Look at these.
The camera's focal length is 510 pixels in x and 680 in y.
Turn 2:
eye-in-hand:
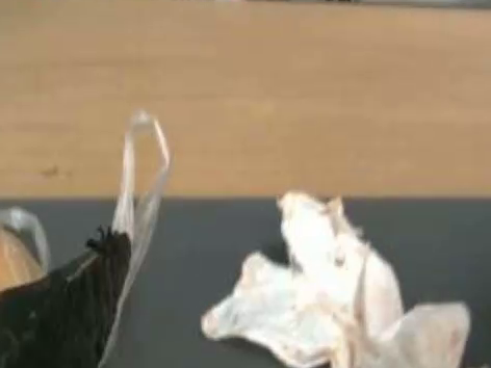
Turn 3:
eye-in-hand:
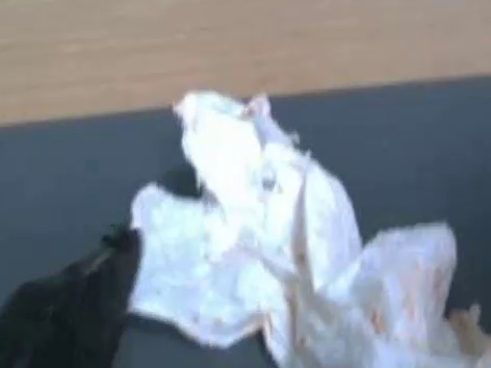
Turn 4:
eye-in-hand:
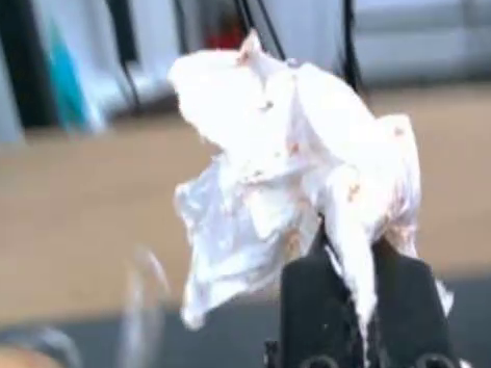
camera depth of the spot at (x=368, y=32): 274.5 centimetres.
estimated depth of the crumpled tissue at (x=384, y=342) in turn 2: 18.0 centimetres.
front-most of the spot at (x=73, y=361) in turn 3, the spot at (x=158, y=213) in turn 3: The spot at (x=73, y=361) in turn 3.
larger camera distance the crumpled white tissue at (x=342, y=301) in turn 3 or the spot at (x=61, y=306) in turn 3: The crumpled white tissue at (x=342, y=301) in turn 3.
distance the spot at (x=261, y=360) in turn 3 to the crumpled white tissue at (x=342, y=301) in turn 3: 3.2 centimetres.
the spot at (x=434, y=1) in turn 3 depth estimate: 27.2 centimetres.
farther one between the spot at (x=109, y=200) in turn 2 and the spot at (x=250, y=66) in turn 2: The spot at (x=250, y=66) in turn 2.
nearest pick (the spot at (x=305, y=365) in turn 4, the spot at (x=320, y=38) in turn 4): The spot at (x=305, y=365) in turn 4.
